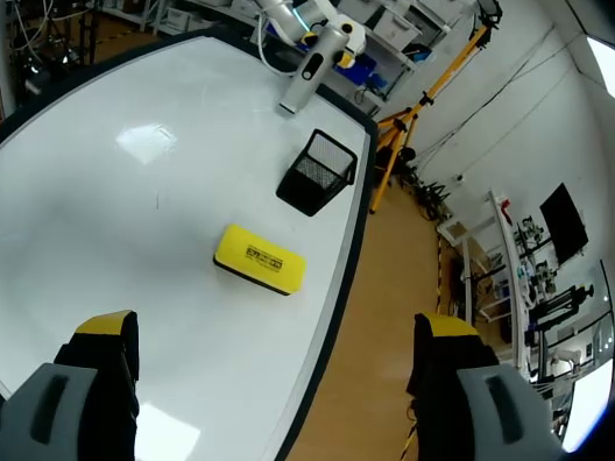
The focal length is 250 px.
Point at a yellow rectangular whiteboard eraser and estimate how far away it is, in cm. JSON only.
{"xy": [253, 257], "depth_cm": 28.0}
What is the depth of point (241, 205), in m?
0.34
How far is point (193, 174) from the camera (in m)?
0.34
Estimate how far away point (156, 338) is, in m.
0.21
